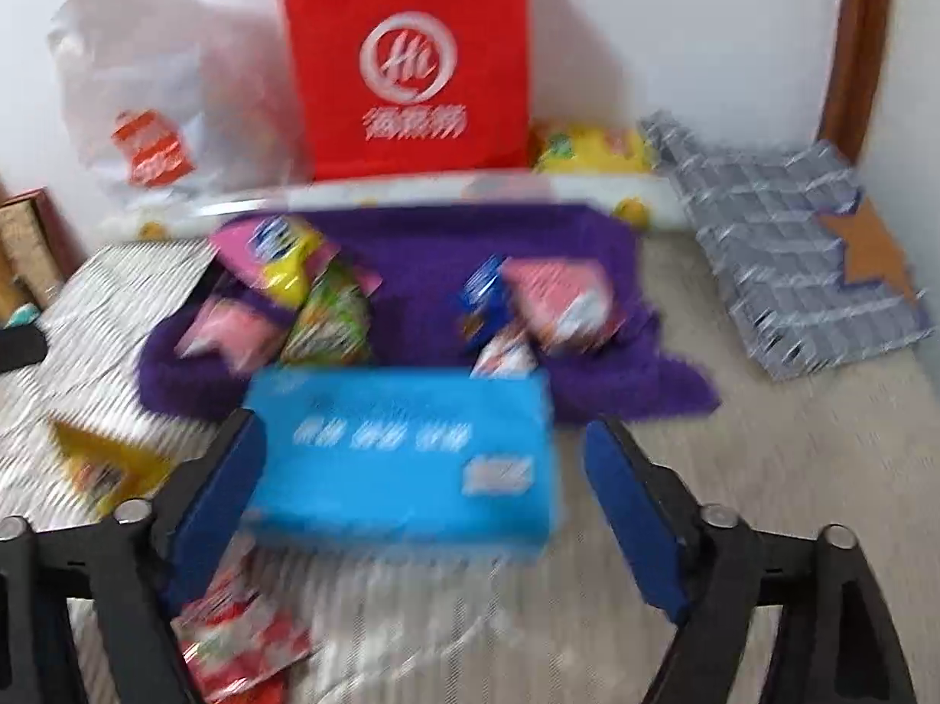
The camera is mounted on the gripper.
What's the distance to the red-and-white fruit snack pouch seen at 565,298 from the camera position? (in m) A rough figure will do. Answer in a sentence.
In this image, the depth of the red-and-white fruit snack pouch seen at 565,298 is roughly 0.28 m.
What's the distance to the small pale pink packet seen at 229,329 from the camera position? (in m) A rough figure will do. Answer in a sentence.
In this image, the depth of the small pale pink packet seen at 229,329 is roughly 0.31 m.
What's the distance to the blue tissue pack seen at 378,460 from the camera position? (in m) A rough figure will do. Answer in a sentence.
In this image, the depth of the blue tissue pack seen at 378,460 is roughly 0.20 m.
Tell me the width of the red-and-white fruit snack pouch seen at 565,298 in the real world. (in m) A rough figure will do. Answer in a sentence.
In reality, the red-and-white fruit snack pouch seen at 565,298 is 0.06 m wide.
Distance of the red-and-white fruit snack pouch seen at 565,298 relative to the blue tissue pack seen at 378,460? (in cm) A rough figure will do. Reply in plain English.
Straight-line distance, the blue tissue pack seen at 378,460 to the red-and-white fruit snack pouch seen at 565,298: 15 cm.
